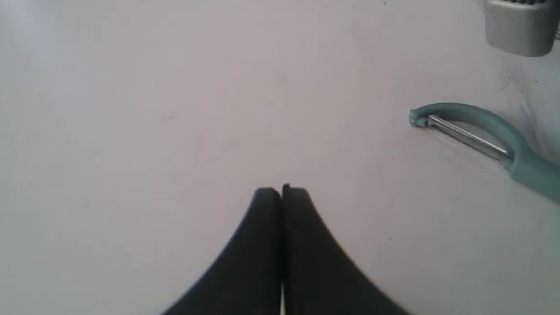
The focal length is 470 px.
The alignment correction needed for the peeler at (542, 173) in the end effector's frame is 13.9 centimeters right and 5.3 centimeters down.
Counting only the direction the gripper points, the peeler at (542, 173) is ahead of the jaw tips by 11.7 centimeters.
